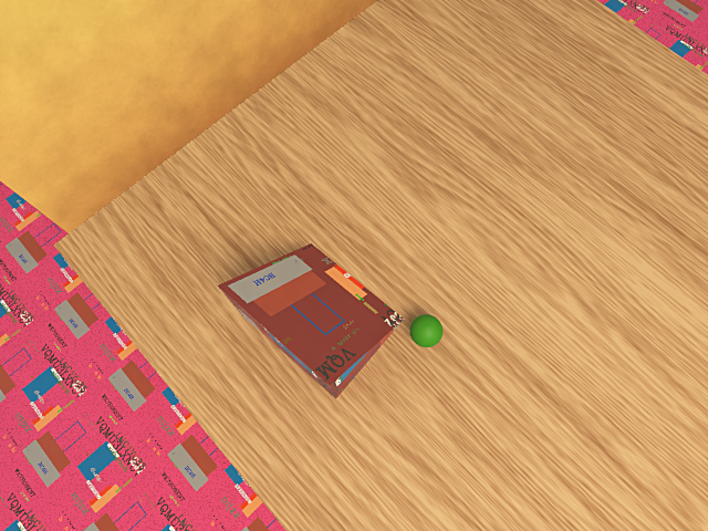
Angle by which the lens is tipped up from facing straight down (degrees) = 20 degrees
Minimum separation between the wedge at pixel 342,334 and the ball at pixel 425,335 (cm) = 1.5 cm
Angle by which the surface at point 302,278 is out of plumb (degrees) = 47 degrees
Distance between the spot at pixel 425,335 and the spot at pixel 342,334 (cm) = 10.1 cm
